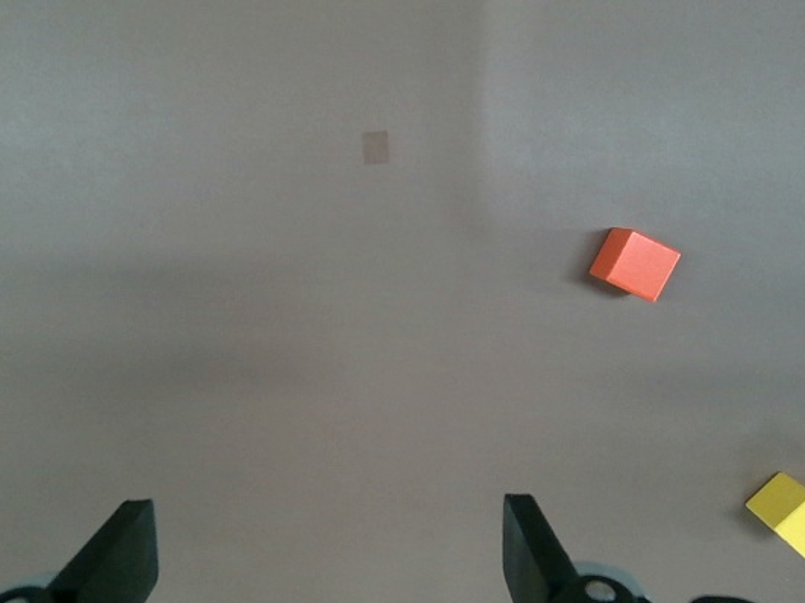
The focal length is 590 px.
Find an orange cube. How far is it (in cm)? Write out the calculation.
Position in the image: (632, 262)
Endpoints: (603, 247), (668, 279)
Span in the image = sqrt((668 - 603)**2 + (279 - 247)**2) = 72 px
Real span ~ 6.2 cm
Depth = focal length * real span / span in the image = 590 * 6.2 / 72 = 50.8 cm
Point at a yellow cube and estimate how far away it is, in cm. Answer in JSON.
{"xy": [784, 505], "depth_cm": 55.4}
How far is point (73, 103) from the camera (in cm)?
55.1
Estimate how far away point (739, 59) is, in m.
0.528
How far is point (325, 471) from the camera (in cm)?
59.9
